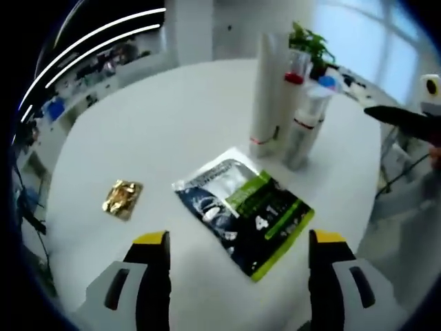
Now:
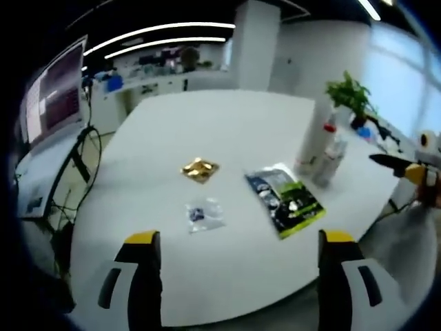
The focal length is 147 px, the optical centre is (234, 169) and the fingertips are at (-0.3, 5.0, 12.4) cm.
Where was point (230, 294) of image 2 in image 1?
out of view
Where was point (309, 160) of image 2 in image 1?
[271, 135]
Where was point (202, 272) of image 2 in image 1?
out of view
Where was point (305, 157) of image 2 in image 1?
[264, 133]
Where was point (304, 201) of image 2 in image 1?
[279, 205]
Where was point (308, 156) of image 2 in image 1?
[268, 131]
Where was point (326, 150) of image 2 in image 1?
[297, 115]
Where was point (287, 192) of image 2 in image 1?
[248, 198]
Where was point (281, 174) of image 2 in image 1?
[232, 167]
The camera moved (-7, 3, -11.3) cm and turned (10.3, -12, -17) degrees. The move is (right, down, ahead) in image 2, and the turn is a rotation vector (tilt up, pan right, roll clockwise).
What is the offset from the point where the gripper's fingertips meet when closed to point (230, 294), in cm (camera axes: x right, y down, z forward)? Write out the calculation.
In image 1: out of view, so can't triangulate
Depth ≈ 13.9 cm
Right of the camera ≈ -0.5 cm
Down from the camera ≈ 16.1 cm
From the fingertips = (right, down, depth) - fingertips = (-0.5, 16.1, 13.9) - (-0.3, 5.0, 12.4) = (-0.2, 11.1, 1.5) cm
Would closing now pinch that exact spot? no
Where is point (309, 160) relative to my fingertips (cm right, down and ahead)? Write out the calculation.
In image 1: (271, 135)
Lens distortion: small
Corrected for the turn = (271, 135) rotated by (-10.3, 12, 17) degrees = (310, 178)
Disparity in y = 178 - 160 = 18 px
Pixels from centre = 178 - 169 = 9 px
Depth = (focal length × move down - pixels from centre × move ahead) / disparity = (147 × 3 - 9 × (-11.3)) / 18 = (441 - (-101.7)) / 18 = 542.7 / 18 = 30.2 cm
Right of the camera ≈ 17.1 cm
Down from the camera ≈ -2.1 cm
From the fingertips = (right, down, depth) - fingertips = (17.1, -2.1, 30.2) - (-0.3, 5.0, 12.4) = (17.4, -7.1, 17.8) cm
Would closing now pinch that exact spot? no
